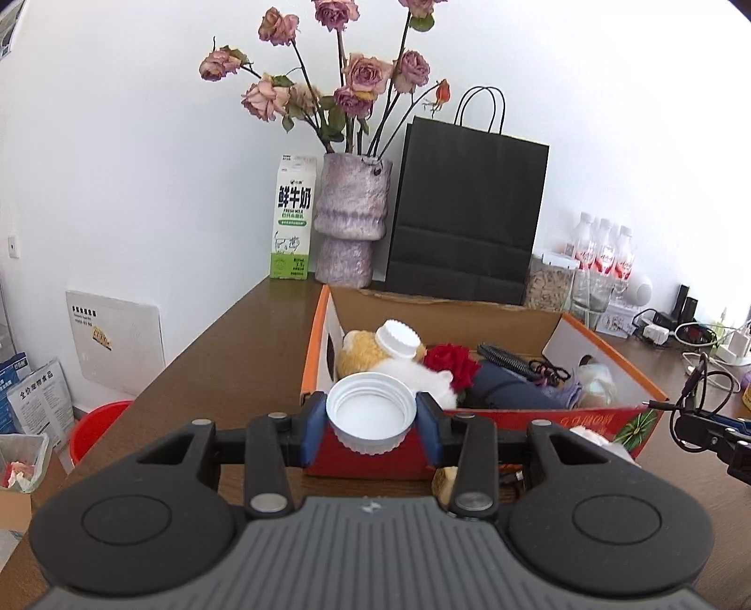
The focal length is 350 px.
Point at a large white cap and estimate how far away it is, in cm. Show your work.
Location: (397, 339)
Opposite edges: (381, 326), (415, 354)
Size in pixels = √((415 − 381)² + (354 − 326)²) = 44 px
True size ≈ 3.9 cm
Depth = focal length × true size / size in pixels = 350 × 3.9 / 44 = 31.0 cm
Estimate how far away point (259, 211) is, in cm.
70.4
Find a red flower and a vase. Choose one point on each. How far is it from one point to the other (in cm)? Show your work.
Red flower: pixel (447, 356), depth ≈ 31.9 cm
Vase: pixel (350, 206), depth ≈ 57.3 cm
Offset across the image ≈ 24.5 cm
Depth offset = 57.3 − 31.9 = 25.4 cm
Total distance = √(offset across the image² + depth offset²) = √(24.5² + 25.4²) = 35.3 cm
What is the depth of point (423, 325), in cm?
43.5
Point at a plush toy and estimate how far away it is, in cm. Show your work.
Location: (364, 348)
Opposite edges: (337, 355), (418, 337)
Size in pixels = √((418 − 337)² + (355 − 337)²) = 83 px
True size ≈ 7.6 cm
Depth = focal length × true size / size in pixels = 350 × 7.6 / 83 = 32.0 cm
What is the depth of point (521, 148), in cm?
53.0
